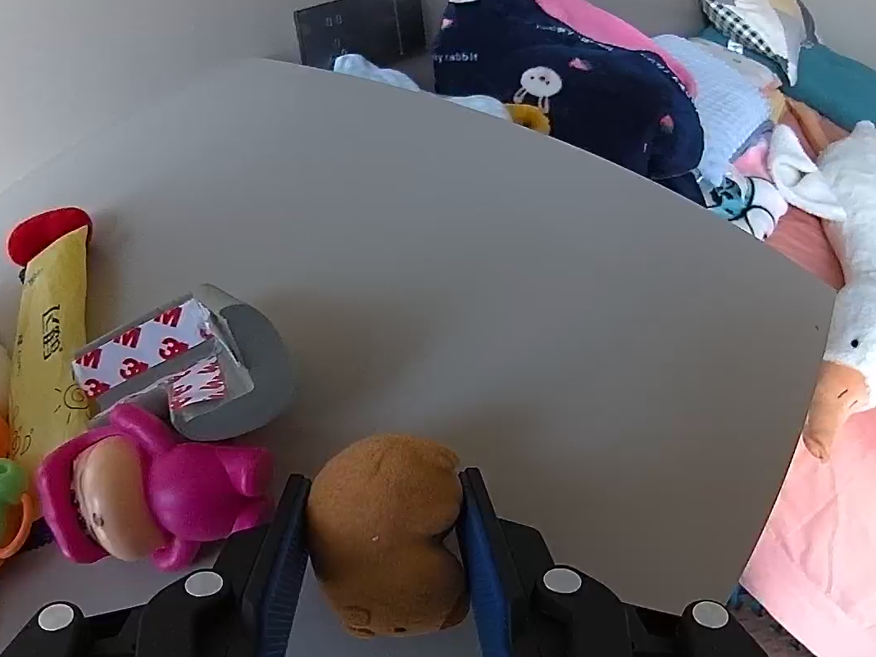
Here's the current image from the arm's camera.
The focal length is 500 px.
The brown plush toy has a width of 30 millimetres.
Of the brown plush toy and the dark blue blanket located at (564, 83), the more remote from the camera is the dark blue blanket.
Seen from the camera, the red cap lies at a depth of 204 millimetres.
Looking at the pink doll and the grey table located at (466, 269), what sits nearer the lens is the pink doll.
